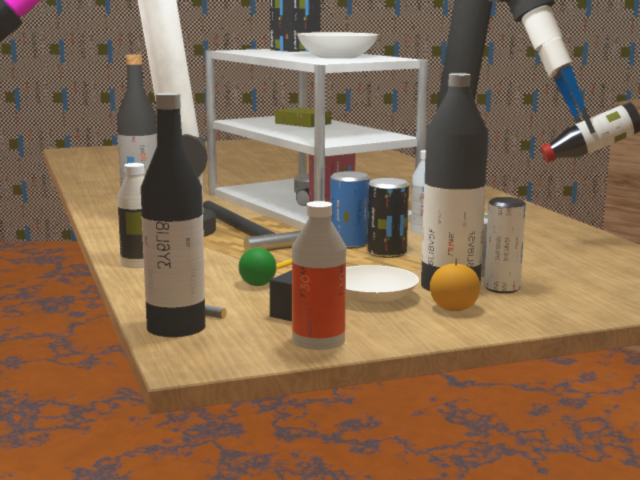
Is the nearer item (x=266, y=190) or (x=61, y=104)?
(x=266, y=190)

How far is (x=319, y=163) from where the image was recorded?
64.11 inches

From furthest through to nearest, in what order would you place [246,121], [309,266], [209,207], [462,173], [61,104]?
1. [61,104]
2. [246,121]
3. [209,207]
4. [462,173]
5. [309,266]

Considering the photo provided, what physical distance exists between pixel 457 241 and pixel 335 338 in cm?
28.2

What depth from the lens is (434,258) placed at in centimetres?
135.5

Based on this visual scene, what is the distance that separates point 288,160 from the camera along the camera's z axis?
95.10 inches

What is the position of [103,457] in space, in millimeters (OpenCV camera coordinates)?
(-561, 563, 2435)

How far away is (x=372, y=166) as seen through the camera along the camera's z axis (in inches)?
92.15

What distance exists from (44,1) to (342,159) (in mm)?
2956

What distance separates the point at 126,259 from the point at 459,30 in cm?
74.5

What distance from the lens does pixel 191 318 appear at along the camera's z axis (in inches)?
46.76

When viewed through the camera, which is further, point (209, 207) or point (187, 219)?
point (209, 207)

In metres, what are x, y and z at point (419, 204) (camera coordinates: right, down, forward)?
(0.178, -0.064, 1.683)

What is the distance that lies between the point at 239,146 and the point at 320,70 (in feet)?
3.488

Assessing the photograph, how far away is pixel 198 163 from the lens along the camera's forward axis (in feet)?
5.331

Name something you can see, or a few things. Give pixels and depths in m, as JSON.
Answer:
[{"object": "bottle", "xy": [318, 282], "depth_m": 1.124}, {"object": "can", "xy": [350, 207], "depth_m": 1.571}]

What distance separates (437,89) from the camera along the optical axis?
4359 mm

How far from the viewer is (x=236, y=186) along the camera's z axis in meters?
2.020
